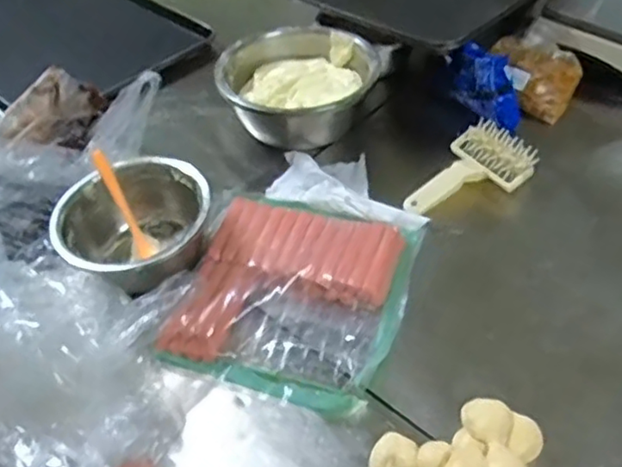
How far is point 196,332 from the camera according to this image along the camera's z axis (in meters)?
0.715

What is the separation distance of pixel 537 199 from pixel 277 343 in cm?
42.8

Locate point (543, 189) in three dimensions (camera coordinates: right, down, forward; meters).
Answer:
(0.328, -0.061, 0.888)

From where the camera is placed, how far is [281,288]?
0.756m

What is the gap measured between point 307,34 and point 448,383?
63.4 cm

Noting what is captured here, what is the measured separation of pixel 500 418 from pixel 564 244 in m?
0.298

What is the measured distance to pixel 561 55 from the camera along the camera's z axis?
3.334ft

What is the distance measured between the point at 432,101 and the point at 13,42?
0.936 m

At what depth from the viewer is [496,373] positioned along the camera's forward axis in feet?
2.243

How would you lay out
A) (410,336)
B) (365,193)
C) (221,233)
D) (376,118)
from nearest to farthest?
1. (410,336)
2. (221,233)
3. (365,193)
4. (376,118)

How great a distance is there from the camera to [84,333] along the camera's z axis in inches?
25.32

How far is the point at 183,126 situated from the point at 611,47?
704 mm

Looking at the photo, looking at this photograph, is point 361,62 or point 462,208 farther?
point 361,62

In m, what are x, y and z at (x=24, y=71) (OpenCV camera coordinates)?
(-0.631, -0.358, 1.386)

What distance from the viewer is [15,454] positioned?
62.6cm

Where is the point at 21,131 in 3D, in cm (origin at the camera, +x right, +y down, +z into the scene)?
(-43.1, -15.2, 93.6)

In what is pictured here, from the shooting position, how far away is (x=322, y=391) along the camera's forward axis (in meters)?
0.680

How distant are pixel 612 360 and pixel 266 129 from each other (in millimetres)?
568

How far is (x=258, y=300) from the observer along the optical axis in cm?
75.1

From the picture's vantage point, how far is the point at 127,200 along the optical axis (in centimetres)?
82.7

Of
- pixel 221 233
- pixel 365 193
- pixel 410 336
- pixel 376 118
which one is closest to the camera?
pixel 410 336

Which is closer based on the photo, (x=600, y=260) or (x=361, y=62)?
(x=600, y=260)

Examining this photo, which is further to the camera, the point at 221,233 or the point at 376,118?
the point at 376,118
